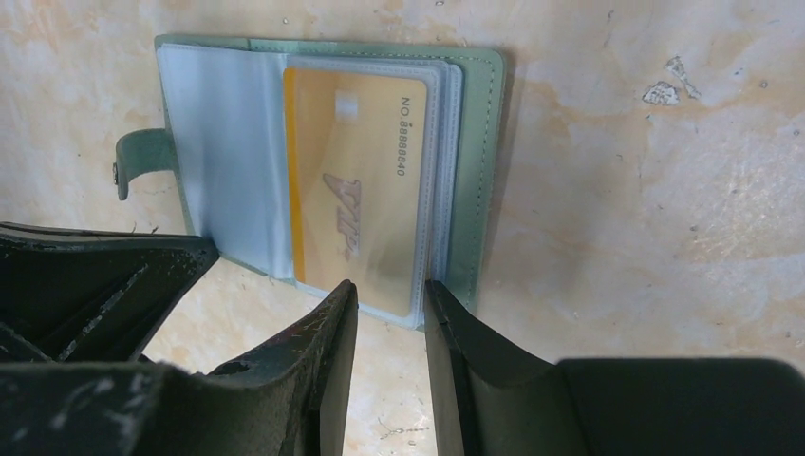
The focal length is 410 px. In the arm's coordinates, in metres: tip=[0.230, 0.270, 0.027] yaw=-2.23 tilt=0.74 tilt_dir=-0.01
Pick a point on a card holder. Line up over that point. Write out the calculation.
Card holder: pixel (222, 142)
Where the gripper would land: (399, 281)
Offset right in the picture ~ -0.090 m
Offset up in the picture ~ 0.046 m
Picture right, in the arm's axes = (cos(yaw), sin(yaw)) = (cos(-2.23), sin(-2.23)) = (-0.612, -0.790)
Picture up, in the arm's axes = (-sin(yaw), cos(yaw)) = (0.790, -0.612)
Move = offset right * picture right + offset up * picture up = -0.090 * (-0.612, -0.790) + 0.046 * (0.790, -0.612) = (0.091, 0.043) m
Goal = tip + move = (0.230, 0.270) + (0.091, 0.043) = (0.321, 0.313) m
Length of the move = sqrt(0.091**2 + 0.043**2) = 0.101 m
Lined up before the move (within 0.02 m)? 0.101 >= 0.02, so no
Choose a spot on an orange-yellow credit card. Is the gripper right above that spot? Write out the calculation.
Orange-yellow credit card: pixel (353, 113)
Where the gripper would land: (399, 281)
Offset right in the picture ~ -0.016 m
Offset up in the picture ~ 0.060 m
Picture right, in the arm's axes = (cos(yaw), sin(yaw)) = (cos(-2.23), sin(-2.23)) = (-0.612, -0.790)
Picture up, in the arm's axes = (-sin(yaw), cos(yaw)) = (0.790, -0.612)
Move = offset right * picture right + offset up * picture up = -0.016 * (-0.612, -0.790) + 0.060 * (0.790, -0.612) = (0.057, -0.024) m
Goal = tip + move = (0.230, 0.270) + (0.057, -0.024) = (0.287, 0.246) m
Length of the move = sqrt(0.057**2 + (-0.024)**2) = 0.062 m
Lined up (within 0.02 m)? 0.062 >= 0.02, so no
